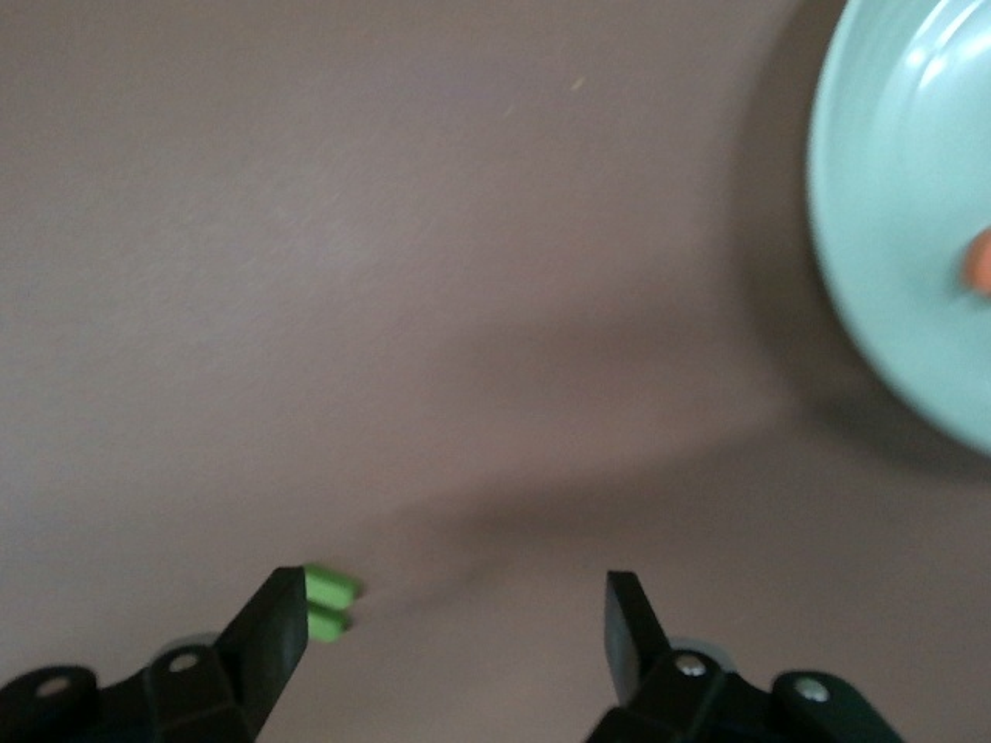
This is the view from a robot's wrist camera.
| the green plate at pixel x=900, y=146 observed depth | 18.8 cm |
| gripper-frame in-plane gripper move to the green plate at pixel x=900, y=146 | right: 13.9 cm, up: 12.8 cm |
